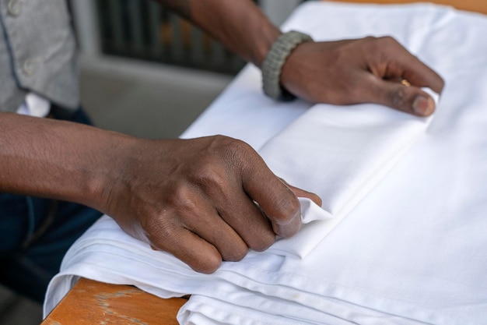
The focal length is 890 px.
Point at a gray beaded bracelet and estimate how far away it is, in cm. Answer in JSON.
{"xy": [278, 63], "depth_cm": 87.6}
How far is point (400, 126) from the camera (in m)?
0.77
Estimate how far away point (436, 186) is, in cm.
73.4
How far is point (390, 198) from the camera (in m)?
0.73
